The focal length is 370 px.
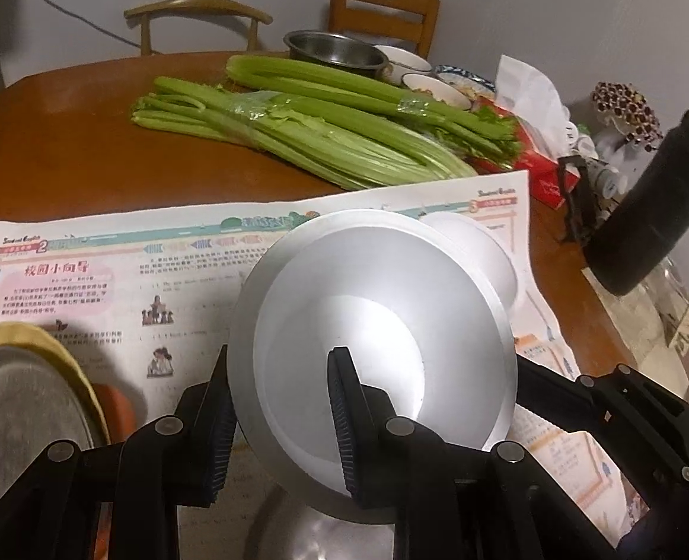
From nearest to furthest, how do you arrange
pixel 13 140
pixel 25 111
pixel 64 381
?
1. pixel 64 381
2. pixel 13 140
3. pixel 25 111

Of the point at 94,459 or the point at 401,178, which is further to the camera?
the point at 401,178

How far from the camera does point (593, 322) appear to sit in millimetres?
368

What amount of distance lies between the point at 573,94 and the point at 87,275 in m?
1.06

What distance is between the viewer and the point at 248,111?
1.091 ft

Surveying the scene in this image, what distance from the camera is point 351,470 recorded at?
7.7cm

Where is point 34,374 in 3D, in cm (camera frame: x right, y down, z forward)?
(-17.3, 5.8, 14.8)

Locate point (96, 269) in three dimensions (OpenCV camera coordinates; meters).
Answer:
(-0.193, -0.006, 0.239)

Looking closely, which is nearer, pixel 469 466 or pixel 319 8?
pixel 469 466

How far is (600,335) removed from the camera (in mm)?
360

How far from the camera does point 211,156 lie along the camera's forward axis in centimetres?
35.3

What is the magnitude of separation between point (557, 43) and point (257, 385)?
1.08 meters

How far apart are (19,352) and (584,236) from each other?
63.3cm

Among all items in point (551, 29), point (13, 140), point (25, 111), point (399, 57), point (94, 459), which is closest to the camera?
point (94, 459)

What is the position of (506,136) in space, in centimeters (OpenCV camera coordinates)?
(18.2, -15.2, 35.1)

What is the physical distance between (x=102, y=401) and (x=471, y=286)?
0.20 m

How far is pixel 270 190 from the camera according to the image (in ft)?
1.12

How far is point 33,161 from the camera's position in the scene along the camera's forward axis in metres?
0.28

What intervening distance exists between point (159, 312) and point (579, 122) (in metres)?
1.00

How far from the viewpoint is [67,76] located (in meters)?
0.40

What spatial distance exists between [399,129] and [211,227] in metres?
0.20

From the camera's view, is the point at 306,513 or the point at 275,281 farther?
the point at 306,513

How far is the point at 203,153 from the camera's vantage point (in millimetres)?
353
